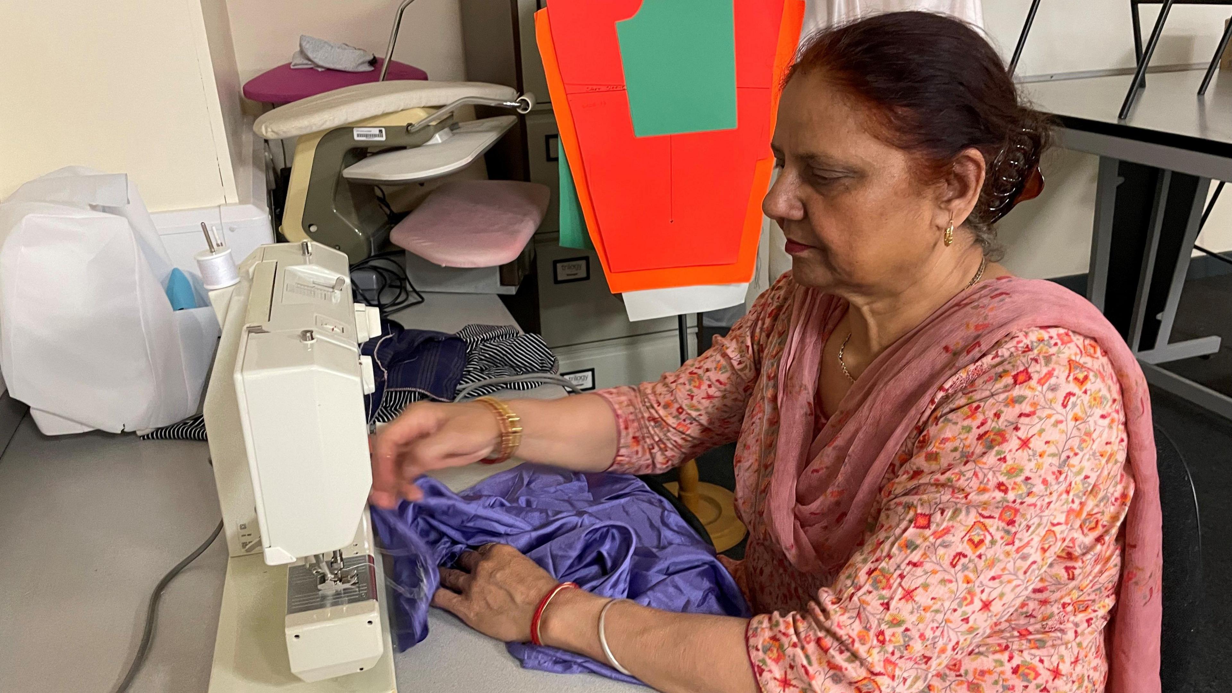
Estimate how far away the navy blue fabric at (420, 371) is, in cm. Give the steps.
Edges: (360, 351), (466, 351)
Real size ≈ 14.9 cm
Size in the image = 466 - 360 = 106 px
Focal length ≈ 880 px
Distance = focal length · real size / size in the image = 880 · 14.9 / 106 = 123.7 cm
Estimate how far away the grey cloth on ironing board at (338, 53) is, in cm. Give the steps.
Edges: (293, 55), (375, 61)
Real size ≈ 19.5 cm
Size in the image = √((375 - 293)² + (61 - 55)²) = 82 px
Distance = focal length · real size / size in the image = 880 · 19.5 / 82 = 209.3 cm
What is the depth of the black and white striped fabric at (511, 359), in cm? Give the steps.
Edges: (462, 372), (557, 371)
Real size ≈ 14.0 cm
Size in the image = √((557 - 462)² + (372 - 371)²) = 95 px
Distance = focal length · real size / size in the image = 880 · 14.0 / 95 = 129.7 cm
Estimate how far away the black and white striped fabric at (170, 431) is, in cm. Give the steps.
Edges: (140, 436), (207, 437)
Real size ≈ 8.5 cm
Size in the image = √((207 - 140)² + (437 - 436)²) = 67 px
Distance = focal length · real size / size in the image = 880 · 8.5 / 67 = 111.6 cm
